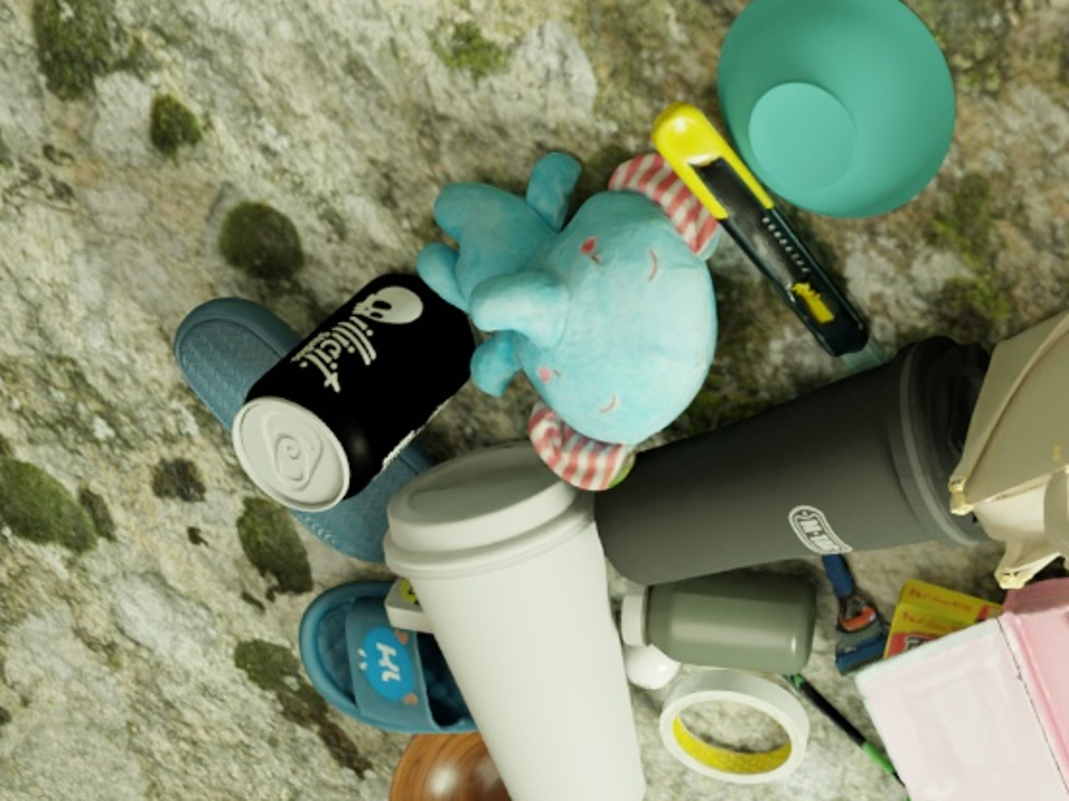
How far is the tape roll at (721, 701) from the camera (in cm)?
111.6
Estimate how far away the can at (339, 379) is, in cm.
99.0
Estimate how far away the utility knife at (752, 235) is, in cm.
89.4
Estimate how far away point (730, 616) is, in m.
1.010
